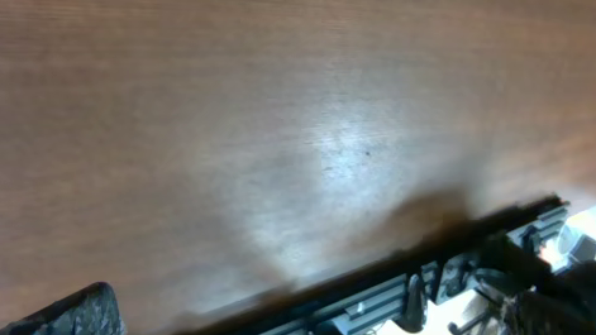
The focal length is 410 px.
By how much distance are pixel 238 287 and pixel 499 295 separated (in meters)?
0.335

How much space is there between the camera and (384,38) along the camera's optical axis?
31.7 centimetres

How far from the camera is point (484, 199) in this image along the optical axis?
1.613 ft

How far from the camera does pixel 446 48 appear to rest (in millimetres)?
357

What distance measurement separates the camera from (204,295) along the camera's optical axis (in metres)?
0.323

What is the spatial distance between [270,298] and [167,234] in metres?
0.122

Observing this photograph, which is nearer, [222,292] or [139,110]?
[139,110]

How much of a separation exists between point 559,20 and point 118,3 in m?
0.445

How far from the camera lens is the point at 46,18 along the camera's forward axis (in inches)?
8.12

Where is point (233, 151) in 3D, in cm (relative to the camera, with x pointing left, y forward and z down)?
(4.4, 28.8, -1.1)

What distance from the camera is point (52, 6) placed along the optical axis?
8.09 inches

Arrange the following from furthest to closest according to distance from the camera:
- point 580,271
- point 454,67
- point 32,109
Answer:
point 580,271 > point 454,67 > point 32,109

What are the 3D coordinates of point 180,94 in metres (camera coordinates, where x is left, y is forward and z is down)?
(0.071, 0.254, -0.045)

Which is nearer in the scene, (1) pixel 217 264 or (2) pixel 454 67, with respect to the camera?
(1) pixel 217 264

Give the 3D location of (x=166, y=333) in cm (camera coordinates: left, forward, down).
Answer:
(9.9, 31.8, 12.6)

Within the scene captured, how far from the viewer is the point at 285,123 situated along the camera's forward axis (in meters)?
0.300

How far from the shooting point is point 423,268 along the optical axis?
1.442ft

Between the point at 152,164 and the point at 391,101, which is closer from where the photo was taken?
the point at 152,164

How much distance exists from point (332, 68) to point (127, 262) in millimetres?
196

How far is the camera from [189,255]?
30.2cm

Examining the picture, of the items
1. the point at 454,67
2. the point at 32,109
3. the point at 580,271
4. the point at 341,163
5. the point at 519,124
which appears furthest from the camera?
the point at 519,124

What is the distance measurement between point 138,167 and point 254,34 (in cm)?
11.0

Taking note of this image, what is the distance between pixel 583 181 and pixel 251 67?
2.048 feet
